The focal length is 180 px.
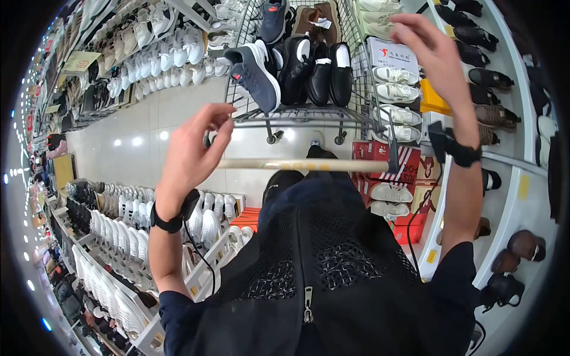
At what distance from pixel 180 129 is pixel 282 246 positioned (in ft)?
0.720

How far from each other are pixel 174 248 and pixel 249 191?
4.209 feet

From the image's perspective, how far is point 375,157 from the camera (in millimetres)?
902

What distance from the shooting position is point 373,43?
2.515 feet

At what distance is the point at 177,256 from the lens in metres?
0.295

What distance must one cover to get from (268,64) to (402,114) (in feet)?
2.230

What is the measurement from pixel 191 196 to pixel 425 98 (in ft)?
3.828

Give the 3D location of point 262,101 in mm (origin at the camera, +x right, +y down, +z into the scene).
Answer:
(-67, -232, 528)

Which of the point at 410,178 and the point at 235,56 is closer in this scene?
the point at 235,56

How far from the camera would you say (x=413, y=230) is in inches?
44.81

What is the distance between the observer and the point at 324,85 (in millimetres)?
621

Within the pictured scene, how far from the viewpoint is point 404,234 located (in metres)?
1.152

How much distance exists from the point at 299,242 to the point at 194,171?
0.169m

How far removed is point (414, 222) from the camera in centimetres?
111.9

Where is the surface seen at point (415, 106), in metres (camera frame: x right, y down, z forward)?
(0.754, -0.409, 0.791)

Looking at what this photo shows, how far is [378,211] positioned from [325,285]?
35.09 inches

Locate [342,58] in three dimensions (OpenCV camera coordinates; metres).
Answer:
(0.209, -0.430, 0.538)

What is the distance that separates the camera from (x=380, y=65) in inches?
30.74

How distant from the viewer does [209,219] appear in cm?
106.2
